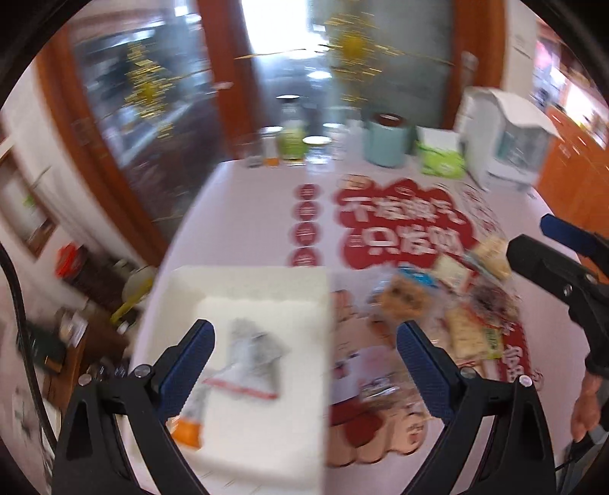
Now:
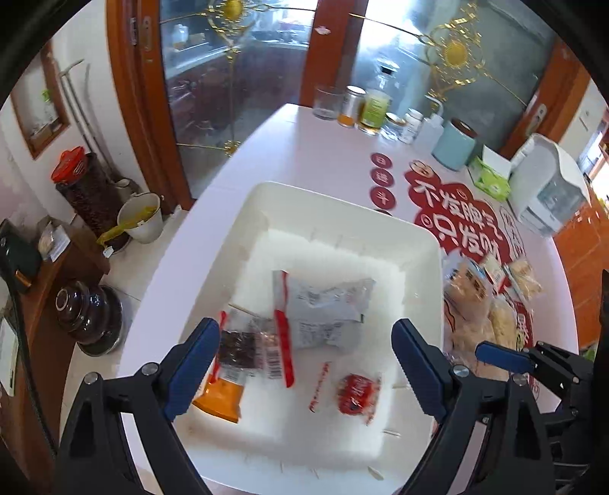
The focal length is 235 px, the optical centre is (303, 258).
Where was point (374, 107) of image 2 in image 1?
[290, 140]
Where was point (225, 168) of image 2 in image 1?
[172, 250]
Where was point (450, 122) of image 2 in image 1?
[373, 121]
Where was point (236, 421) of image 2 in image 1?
[199, 448]
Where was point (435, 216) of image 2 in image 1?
[367, 231]
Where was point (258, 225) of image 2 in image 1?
[193, 299]
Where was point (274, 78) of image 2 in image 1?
[205, 142]
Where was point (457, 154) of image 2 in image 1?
[392, 150]
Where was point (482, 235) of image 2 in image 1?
[432, 229]
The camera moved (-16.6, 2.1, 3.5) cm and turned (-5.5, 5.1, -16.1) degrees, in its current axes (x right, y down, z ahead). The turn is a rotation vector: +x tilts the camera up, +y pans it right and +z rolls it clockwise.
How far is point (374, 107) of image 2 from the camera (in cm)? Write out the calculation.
In image 1: (290, 140)
Lens distortion: too large to triangulate
Estimated depth ≈ 48.3 cm
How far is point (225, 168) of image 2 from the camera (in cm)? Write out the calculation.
In image 1: (172, 250)
Lens distortion: too large to triangulate
Estimated depth ≈ 40.3 cm
